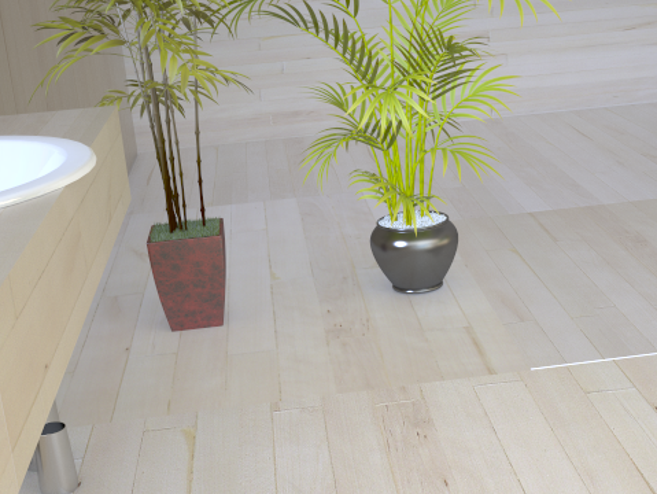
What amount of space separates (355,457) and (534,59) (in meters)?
5.47

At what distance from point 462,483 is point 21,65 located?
8.32 ft

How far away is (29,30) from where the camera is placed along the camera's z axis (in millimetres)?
4472

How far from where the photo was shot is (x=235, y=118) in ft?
24.8

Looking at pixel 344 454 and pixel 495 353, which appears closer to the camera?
pixel 344 454

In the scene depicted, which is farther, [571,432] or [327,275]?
[327,275]

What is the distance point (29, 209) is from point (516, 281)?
10.1ft

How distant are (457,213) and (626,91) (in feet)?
9.02

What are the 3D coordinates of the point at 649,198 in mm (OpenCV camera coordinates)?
(1444, -220, 5371)

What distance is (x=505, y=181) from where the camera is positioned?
19.5 ft

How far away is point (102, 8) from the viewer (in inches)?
129

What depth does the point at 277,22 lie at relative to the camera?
7434 mm

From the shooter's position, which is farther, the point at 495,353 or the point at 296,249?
the point at 296,249

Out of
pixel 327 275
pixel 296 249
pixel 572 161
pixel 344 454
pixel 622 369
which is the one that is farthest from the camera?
pixel 572 161

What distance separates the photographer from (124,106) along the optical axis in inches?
282

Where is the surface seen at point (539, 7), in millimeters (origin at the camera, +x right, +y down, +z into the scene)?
(1314, -1489, 7508)

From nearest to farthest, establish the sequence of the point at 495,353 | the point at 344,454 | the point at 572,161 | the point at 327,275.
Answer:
1. the point at 344,454
2. the point at 495,353
3. the point at 327,275
4. the point at 572,161

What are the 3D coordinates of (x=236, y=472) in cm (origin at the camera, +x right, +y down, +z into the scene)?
(-19, 46, 251)

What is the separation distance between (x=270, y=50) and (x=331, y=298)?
4.16 meters

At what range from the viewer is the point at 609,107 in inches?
302

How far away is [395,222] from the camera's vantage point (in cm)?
350

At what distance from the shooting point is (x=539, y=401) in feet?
8.81

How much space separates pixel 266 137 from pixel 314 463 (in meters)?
5.24
